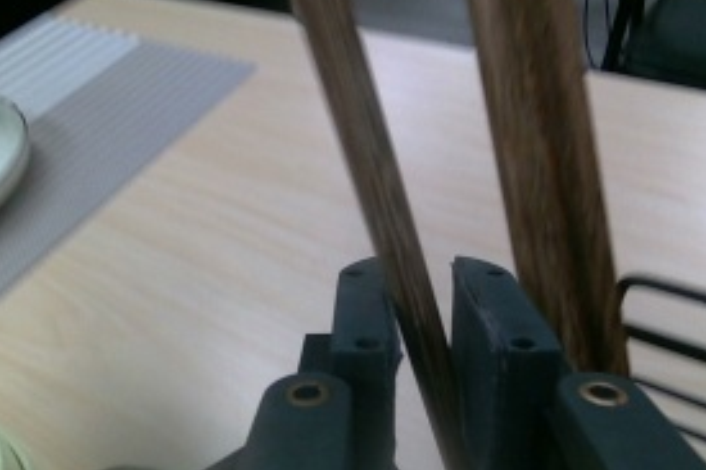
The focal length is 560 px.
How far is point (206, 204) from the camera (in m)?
0.381
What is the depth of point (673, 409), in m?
0.254
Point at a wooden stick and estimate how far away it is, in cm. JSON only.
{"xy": [525, 19], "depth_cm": 12.0}
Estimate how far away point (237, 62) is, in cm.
49.5
